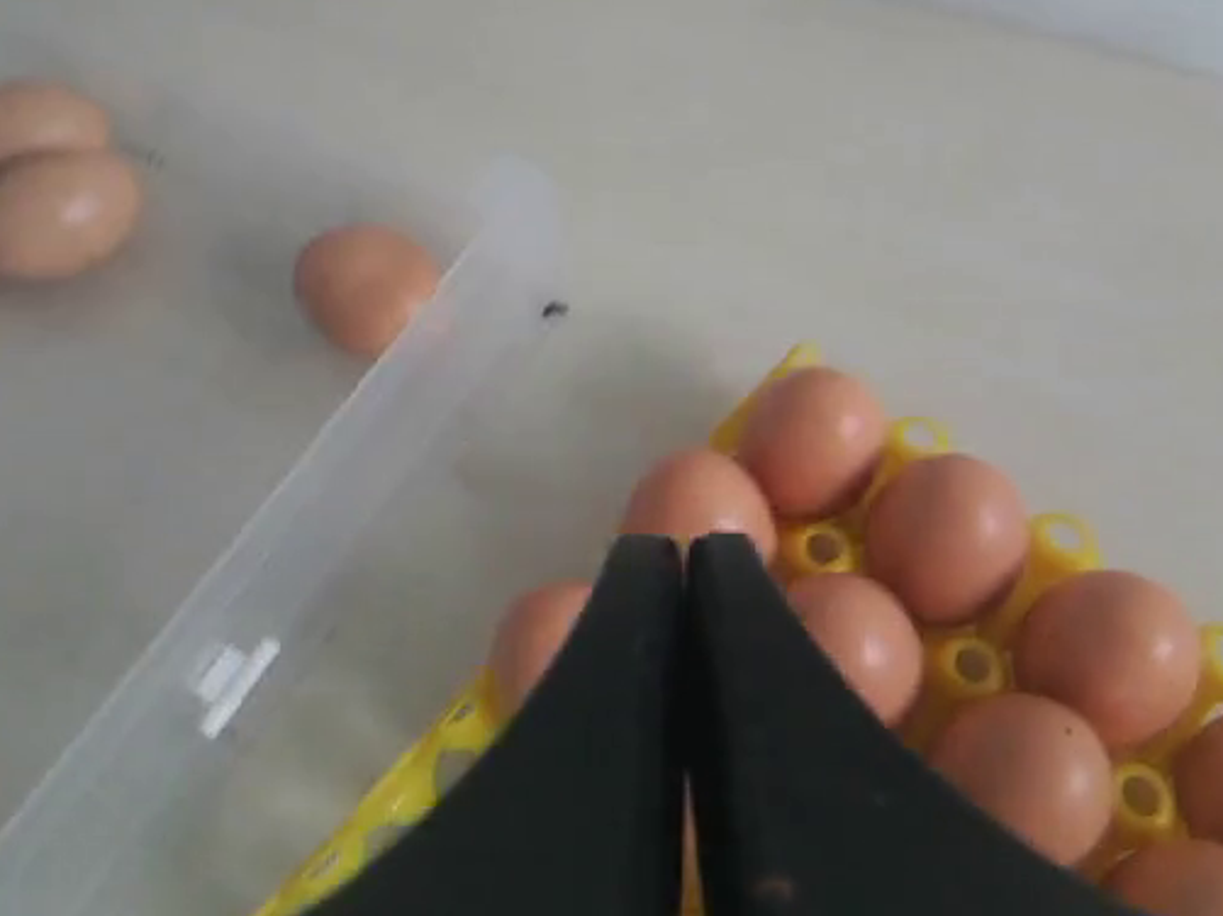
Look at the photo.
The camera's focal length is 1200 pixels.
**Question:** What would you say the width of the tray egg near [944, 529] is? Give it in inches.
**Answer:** 1.7

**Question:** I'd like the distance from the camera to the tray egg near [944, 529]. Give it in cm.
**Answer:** 30.9

